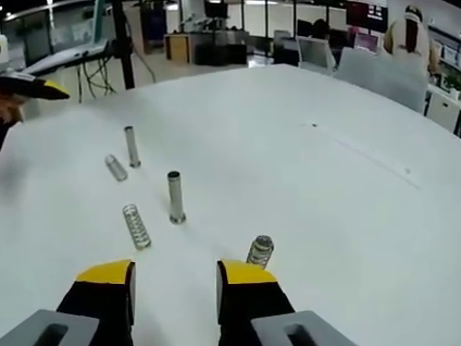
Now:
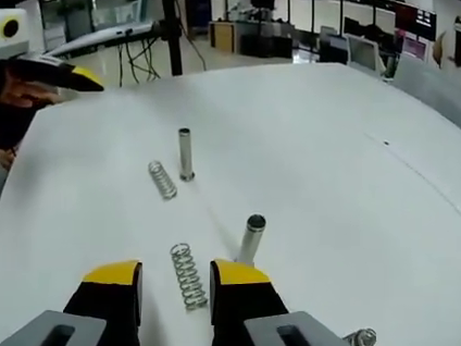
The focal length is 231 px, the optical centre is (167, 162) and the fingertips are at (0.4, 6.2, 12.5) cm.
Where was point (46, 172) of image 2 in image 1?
[25, 178]
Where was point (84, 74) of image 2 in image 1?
[54, 86]
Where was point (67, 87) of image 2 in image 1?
[41, 97]
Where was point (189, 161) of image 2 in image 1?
[135, 152]
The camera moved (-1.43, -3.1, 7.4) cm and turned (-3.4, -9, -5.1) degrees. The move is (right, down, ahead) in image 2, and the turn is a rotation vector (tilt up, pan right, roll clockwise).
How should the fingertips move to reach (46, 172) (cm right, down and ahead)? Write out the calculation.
Same point in image 1: (25, 178)
Lens distortion: too large to triangulate
Depth ~ 29.2 cm
Right of the camera ~ -17.0 cm
Down from the camera ~ 1.5 cm
Offset = (right, down, depth) - fingertips = (-17.0, 1.5, 29.2) - (0.4, 6.2, 12.5) = (-17.4, -4.7, 16.7) cm
Between the fingers? no
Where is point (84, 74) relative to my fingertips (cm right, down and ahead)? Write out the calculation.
Same point in image 1: (54, 86)
Lens distortion: too large to triangulate
Depth ~ 26.3 cm
Right of the camera ~ -10.5 cm
Down from the camera ~ -11.0 cm
Offset = (right, down, depth) - fingertips = (-10.5, -11.0, 26.3) - (0.4, 6.2, 12.5) = (-10.9, -17.2, 13.8) cm
Between the fingers? no
